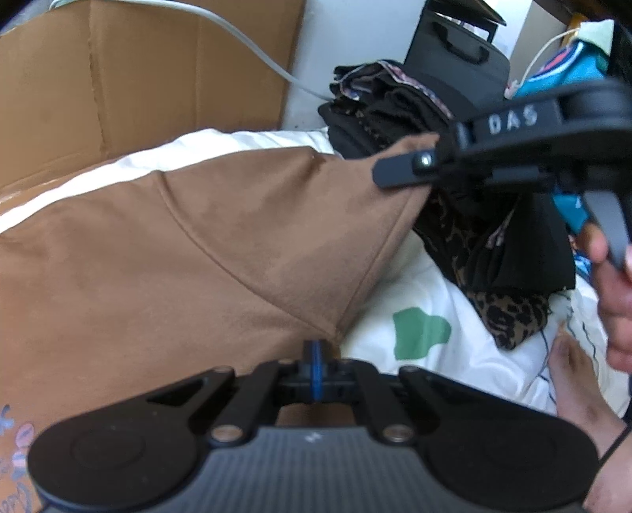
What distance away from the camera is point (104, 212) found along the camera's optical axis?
18.3cm

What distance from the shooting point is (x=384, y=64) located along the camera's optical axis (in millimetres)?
206

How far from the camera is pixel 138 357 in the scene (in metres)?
0.13

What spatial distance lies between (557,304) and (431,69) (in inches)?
22.71

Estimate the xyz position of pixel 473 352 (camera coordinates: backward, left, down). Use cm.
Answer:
(-17.9, -11.1, 5.3)

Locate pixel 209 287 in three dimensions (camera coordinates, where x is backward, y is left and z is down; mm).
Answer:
(-166, 62, 6)

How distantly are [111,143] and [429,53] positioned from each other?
2.120 feet

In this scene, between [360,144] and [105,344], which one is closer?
[105,344]

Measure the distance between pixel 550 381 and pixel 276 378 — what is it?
24.2 cm

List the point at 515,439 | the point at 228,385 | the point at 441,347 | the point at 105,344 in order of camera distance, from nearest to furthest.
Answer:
the point at 515,439, the point at 228,385, the point at 105,344, the point at 441,347

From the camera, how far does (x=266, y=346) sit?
0.15 metres

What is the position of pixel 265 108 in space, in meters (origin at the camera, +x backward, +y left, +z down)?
(-0.313, 0.060, -0.206)

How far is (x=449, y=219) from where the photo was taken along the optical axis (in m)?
0.21

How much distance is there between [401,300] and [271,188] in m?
0.14

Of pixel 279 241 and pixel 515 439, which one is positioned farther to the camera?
pixel 279 241

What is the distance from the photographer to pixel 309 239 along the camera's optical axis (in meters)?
0.19

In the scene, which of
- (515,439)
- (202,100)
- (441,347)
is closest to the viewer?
(515,439)

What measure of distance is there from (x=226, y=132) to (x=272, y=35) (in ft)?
0.43

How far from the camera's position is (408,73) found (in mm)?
198

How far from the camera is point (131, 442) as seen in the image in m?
0.05

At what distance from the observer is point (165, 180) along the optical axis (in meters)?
0.22

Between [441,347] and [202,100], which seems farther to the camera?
[202,100]

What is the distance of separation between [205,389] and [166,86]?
0.31m
